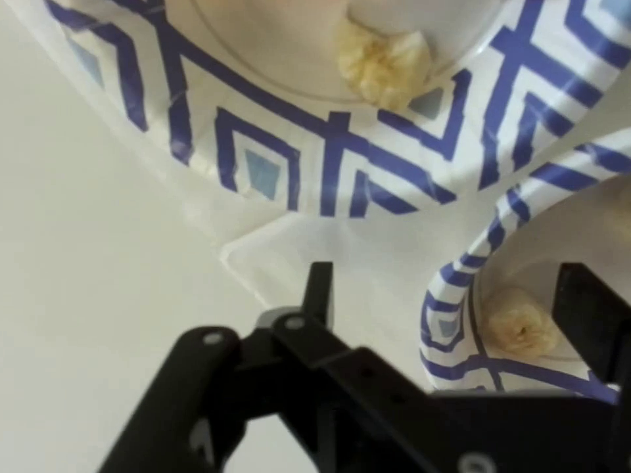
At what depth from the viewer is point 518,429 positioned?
0.08 meters

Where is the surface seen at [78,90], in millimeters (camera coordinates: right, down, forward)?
(-78, -48, 167)

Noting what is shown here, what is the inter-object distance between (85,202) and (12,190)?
2.7 centimetres

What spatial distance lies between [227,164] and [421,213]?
3.06 inches

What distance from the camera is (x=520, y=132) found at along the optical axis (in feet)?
0.42

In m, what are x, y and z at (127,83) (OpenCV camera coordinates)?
(-0.049, -0.040, 0.130)

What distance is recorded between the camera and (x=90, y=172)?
18.3cm

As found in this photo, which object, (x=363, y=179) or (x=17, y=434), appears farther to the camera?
(x=17, y=434)

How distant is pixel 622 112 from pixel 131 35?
156mm

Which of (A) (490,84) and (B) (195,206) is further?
(B) (195,206)

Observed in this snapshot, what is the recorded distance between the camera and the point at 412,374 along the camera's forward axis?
230 millimetres

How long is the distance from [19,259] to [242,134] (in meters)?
0.12

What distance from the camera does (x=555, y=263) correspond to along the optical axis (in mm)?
189

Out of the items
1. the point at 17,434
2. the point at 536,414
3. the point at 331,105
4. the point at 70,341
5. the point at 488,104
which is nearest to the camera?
the point at 536,414

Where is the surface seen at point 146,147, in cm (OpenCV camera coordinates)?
(-5.9, -3.1, 17.6)

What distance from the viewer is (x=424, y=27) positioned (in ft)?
0.48

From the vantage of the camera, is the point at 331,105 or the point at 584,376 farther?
the point at 584,376

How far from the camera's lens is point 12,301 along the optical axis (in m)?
0.22

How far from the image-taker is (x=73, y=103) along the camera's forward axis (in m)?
0.17

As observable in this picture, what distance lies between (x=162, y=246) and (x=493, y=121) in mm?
135

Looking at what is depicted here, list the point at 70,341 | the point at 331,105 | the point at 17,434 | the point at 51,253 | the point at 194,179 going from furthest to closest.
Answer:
the point at 17,434 > the point at 70,341 > the point at 51,253 > the point at 194,179 > the point at 331,105

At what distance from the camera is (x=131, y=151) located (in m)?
0.18

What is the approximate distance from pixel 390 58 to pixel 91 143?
0.357 ft
